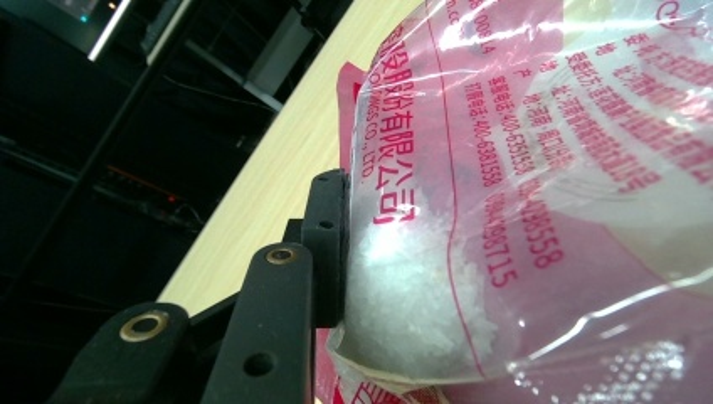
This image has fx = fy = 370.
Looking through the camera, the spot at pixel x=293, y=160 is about 0.41 m away.
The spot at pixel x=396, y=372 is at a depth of 0.07 m.
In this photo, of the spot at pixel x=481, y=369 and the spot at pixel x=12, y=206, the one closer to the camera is the spot at pixel x=481, y=369.
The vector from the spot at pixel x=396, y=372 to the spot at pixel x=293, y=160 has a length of 0.36 m.
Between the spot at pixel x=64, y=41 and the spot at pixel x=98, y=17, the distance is 0.14 m.
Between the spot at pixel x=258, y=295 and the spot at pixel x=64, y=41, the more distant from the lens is the spot at pixel x=64, y=41.
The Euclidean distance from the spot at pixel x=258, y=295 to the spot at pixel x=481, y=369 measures 0.04 m.
